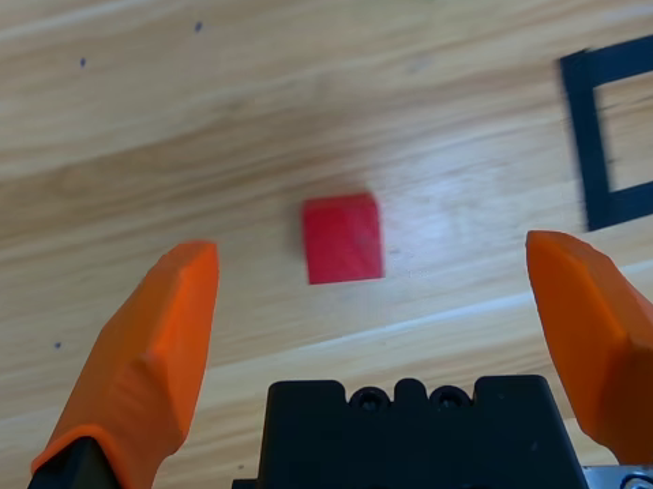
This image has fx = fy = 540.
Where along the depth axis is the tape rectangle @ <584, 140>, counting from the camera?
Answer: Approx. 30.4 centimetres
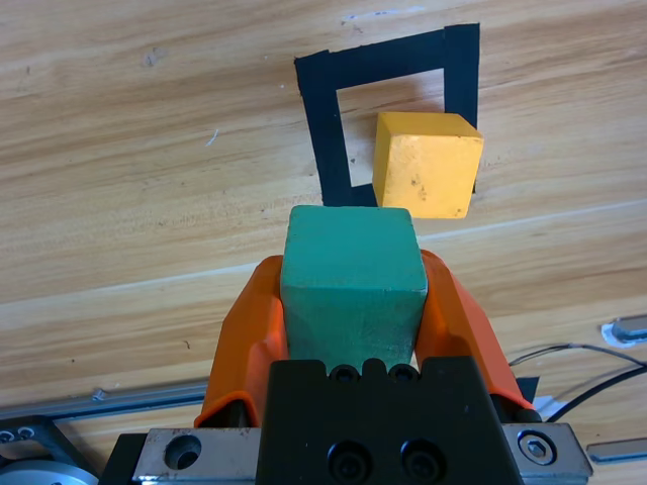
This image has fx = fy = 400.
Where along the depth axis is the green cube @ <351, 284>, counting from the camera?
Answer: Approx. 11.0 centimetres
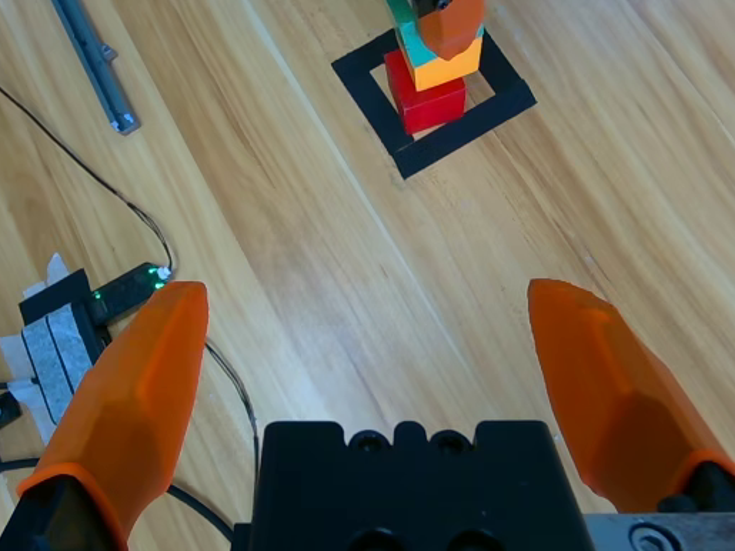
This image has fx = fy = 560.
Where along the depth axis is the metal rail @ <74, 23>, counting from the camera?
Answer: Approx. 40.8 centimetres
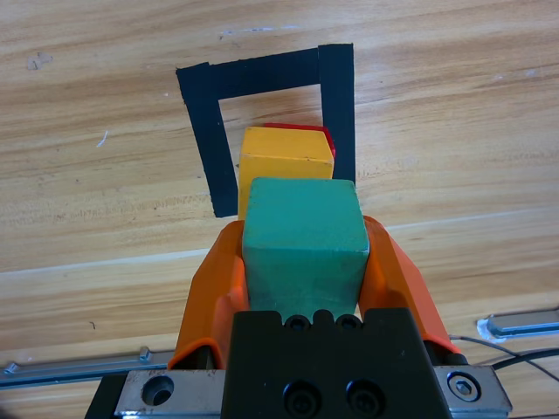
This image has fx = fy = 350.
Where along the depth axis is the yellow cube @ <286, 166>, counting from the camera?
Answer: Approx. 14.6 centimetres
